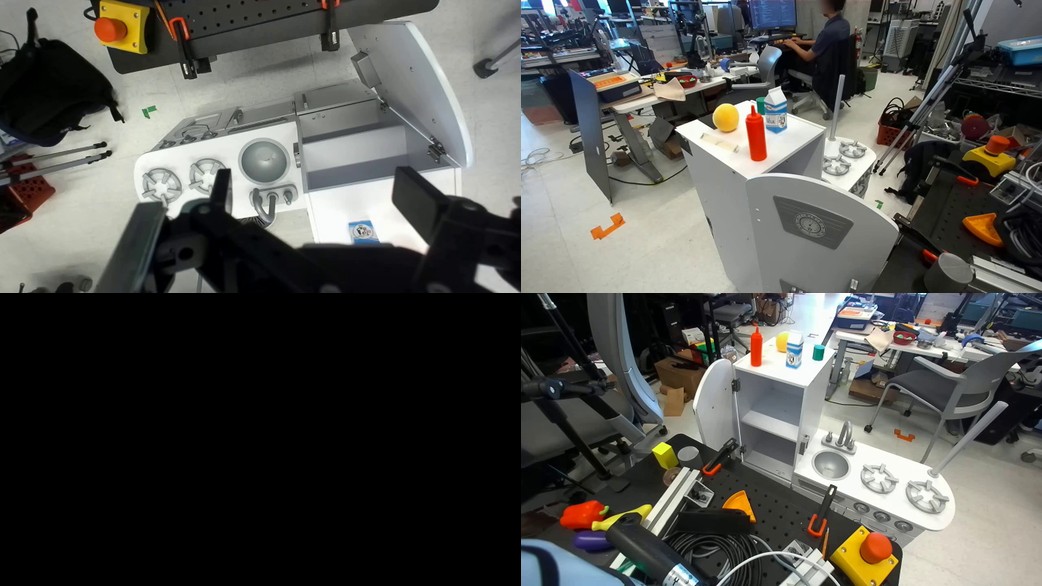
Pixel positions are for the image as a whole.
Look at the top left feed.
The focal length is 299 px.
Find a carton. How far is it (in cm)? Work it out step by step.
Position in the image: (363, 232)
Endpoints: (350, 235), (374, 231)
Apparent size = √((374 - 350)² + (235 - 231)²) = 24 px
Physical size ≈ 4.4 cm
Distance from the camera = focal length · physical size / apparent size = 299 · 4.4 / 24 = 54.8 cm
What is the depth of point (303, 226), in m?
1.605
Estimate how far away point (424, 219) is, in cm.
13.2
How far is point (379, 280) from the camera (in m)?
0.083
